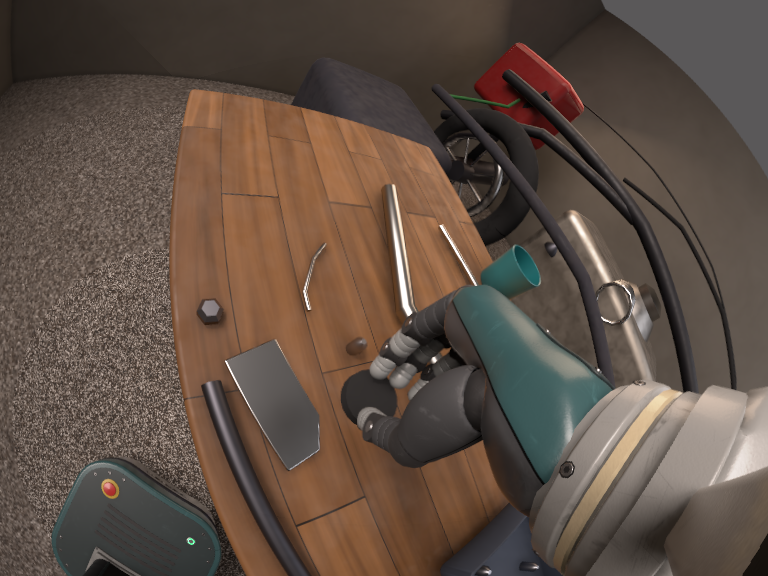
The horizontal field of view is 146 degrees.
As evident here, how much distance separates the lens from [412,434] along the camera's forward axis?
10.3cm

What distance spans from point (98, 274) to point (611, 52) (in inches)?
146.31

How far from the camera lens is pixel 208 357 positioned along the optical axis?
0.800 ft

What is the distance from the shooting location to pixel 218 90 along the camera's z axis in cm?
146.4

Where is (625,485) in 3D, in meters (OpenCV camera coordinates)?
(0.045, 0.037, 0.035)

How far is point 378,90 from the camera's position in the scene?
1.334 m

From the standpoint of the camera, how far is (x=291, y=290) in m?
0.330

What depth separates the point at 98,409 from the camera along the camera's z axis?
1.861 feet

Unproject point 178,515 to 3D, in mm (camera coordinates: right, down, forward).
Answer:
(-471, 521, 436)

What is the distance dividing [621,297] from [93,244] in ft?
7.117

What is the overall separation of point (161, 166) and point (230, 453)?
4.621 feet

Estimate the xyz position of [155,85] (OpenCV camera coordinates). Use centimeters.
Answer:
(-141.2, -125.1, 118.1)

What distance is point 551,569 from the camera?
0.887 ft

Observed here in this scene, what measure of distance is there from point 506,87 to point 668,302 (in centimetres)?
161.6

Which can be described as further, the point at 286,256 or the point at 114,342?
the point at 114,342

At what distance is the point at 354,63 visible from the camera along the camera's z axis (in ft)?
5.831

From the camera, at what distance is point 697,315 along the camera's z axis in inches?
53.20

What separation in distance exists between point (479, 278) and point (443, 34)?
2217 millimetres

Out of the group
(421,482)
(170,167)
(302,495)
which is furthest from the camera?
(170,167)

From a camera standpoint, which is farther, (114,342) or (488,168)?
(488,168)

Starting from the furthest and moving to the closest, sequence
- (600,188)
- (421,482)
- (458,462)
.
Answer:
1. (600,188)
2. (458,462)
3. (421,482)

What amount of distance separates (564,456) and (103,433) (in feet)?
3.553

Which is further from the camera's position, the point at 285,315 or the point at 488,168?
the point at 488,168
